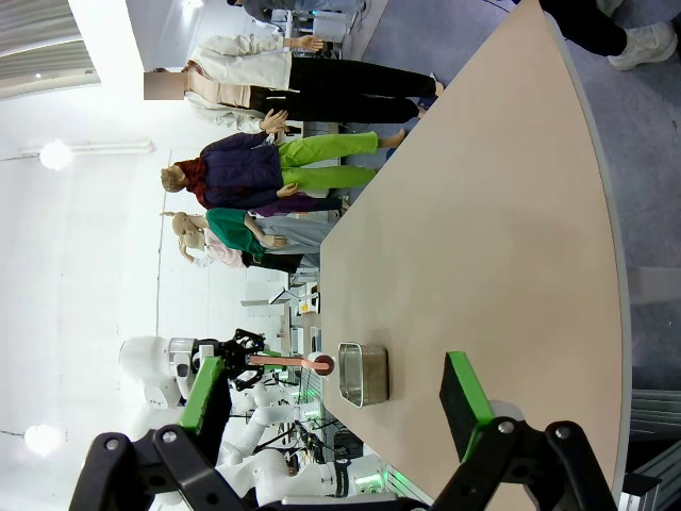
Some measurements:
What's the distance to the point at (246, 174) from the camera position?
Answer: about 2.52 metres
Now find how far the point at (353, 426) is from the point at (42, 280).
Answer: about 5.03 metres
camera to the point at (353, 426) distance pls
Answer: about 0.93 metres
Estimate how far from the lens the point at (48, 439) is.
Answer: about 3.63 metres
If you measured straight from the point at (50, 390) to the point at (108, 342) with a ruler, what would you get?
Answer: about 1.11 metres
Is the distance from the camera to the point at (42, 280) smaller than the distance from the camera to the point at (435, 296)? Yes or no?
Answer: no
